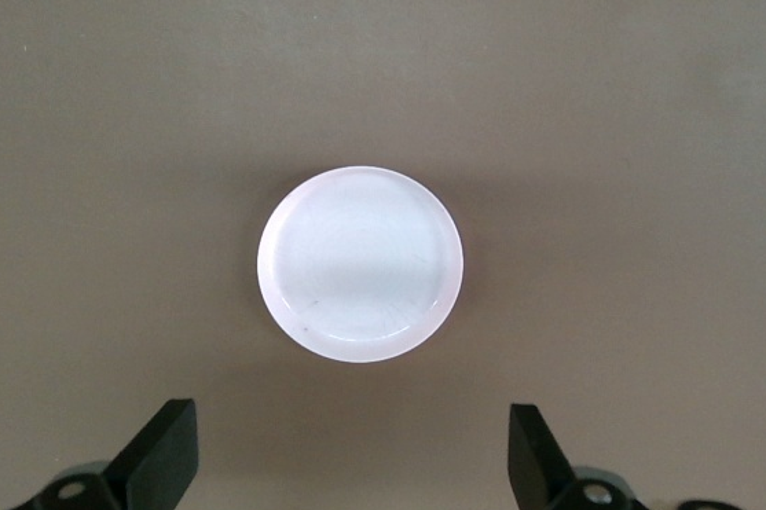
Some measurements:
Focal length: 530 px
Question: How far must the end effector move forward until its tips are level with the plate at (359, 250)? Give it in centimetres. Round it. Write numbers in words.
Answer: Thirty-three centimetres.

